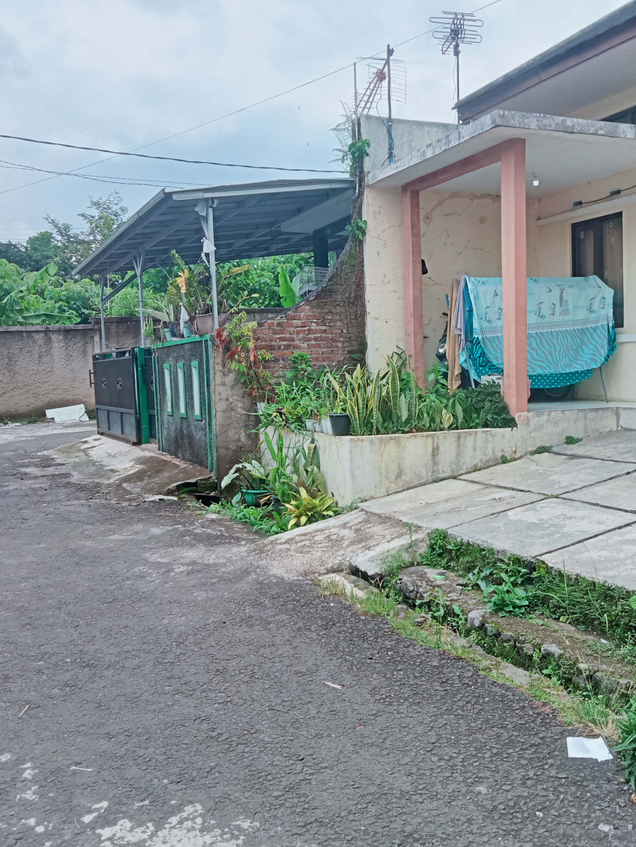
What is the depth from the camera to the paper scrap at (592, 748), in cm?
337.7
